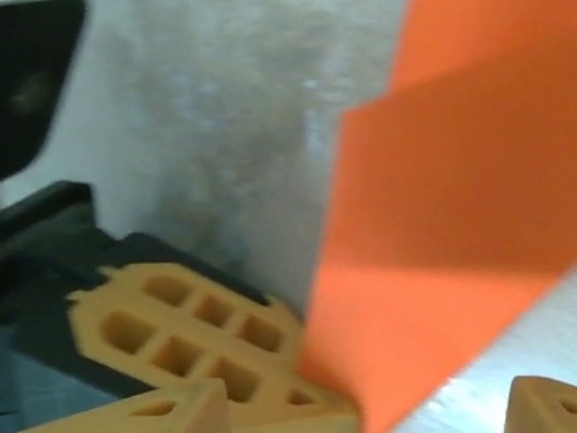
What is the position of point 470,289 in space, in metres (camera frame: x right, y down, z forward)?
(0.037, 0.015, 0.122)

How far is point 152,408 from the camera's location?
0.085 m

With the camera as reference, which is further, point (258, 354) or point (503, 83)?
point (258, 354)

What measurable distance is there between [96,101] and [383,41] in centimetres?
11.1

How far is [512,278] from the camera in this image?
11.8cm

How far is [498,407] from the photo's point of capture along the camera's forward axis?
126mm

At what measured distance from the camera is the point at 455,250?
0.405 ft

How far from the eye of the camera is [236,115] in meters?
0.163

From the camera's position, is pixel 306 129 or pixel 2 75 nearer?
pixel 2 75

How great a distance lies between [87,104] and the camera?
0.209 m

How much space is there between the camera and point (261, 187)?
0.161 metres

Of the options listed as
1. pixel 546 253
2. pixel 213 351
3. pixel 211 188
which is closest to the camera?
pixel 546 253

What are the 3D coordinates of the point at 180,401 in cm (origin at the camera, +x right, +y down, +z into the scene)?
(-1.4, 2.5, 8.5)

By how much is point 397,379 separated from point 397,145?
51 mm

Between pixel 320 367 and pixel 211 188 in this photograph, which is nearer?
pixel 320 367

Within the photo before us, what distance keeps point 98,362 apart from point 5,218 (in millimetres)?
62

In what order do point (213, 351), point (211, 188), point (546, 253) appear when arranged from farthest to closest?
point (211, 188), point (213, 351), point (546, 253)

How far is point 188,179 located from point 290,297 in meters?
0.047

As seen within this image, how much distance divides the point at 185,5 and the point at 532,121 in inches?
4.04

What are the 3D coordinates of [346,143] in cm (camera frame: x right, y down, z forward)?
(1.3, -1.6, 13.7)

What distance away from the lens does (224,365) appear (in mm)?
135

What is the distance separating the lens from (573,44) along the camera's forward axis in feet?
0.336

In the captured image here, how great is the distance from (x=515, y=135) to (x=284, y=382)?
0.071m
